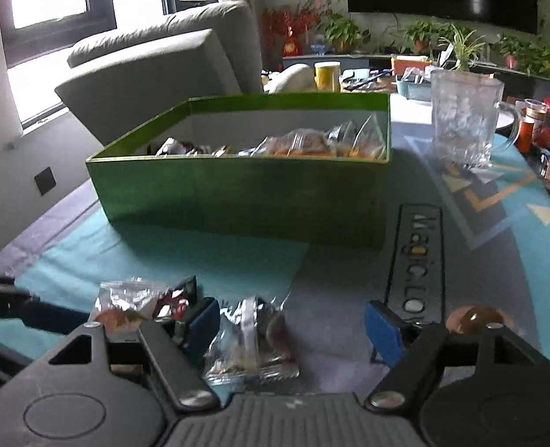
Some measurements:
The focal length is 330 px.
Operator: Depth order question: does the surface at [478, 210] come after the surface at [26, 118] going away from the camera?
Robot: no
Operator: In three-dimensional space, how far apart are the surface at [417, 242] and the surface at [35, 90]?
Robot: roughly 60.0 inches
Operator: Estimate depth: the surface at [38, 60].
Robot: roughly 39.4 inches
Operator: Does the surface at [321, 120] or the surface at [417, 242] sit farther from the camera?
Robot: the surface at [321, 120]
Operator: Tell me the distance from the camera to the surface at [419, 172].
Robot: roughly 12.8 inches
